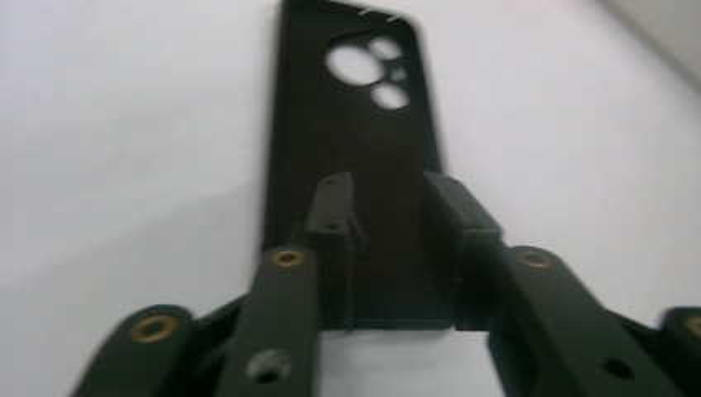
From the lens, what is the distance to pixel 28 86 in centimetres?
13.2

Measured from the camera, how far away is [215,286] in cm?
12.0

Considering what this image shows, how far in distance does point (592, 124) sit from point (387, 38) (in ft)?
0.483

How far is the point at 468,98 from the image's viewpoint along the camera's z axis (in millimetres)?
208

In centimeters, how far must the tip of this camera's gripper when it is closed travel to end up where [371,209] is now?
3.8

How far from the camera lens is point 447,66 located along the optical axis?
216mm

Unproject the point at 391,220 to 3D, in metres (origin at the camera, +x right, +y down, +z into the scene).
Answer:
(0.017, 0.009, 0.148)

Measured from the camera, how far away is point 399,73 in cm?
19.6

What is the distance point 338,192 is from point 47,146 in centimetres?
10.8

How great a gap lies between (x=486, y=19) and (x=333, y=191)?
0.227 m

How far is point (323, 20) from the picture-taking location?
0.643 ft

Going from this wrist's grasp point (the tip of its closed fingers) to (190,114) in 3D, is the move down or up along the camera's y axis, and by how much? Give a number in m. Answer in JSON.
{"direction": "up", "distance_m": 0.037}

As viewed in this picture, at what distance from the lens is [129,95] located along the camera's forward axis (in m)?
0.143

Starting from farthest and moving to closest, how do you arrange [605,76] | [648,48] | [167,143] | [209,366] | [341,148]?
[648,48], [605,76], [341,148], [167,143], [209,366]

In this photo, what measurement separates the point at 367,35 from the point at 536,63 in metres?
0.129

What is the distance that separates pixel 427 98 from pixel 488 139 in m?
0.041

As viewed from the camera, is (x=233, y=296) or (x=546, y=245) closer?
(x=233, y=296)

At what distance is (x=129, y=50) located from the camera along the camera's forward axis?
153 mm

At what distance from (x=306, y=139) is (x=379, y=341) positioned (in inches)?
3.44

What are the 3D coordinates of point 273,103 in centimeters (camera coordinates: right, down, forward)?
(-3.5, -4.3, 16.2)

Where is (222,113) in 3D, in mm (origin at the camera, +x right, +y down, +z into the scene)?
(-55, -36, 152)

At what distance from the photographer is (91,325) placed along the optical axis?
10.5 cm

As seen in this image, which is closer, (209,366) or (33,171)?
(209,366)

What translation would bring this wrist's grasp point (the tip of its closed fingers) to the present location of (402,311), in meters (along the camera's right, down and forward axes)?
(0.010, 0.040, 0.023)

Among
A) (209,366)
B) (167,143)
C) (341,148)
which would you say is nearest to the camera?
(209,366)

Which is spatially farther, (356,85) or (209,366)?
(356,85)

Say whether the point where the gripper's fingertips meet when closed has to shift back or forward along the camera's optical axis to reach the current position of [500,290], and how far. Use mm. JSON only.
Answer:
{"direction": "back", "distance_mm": 39}
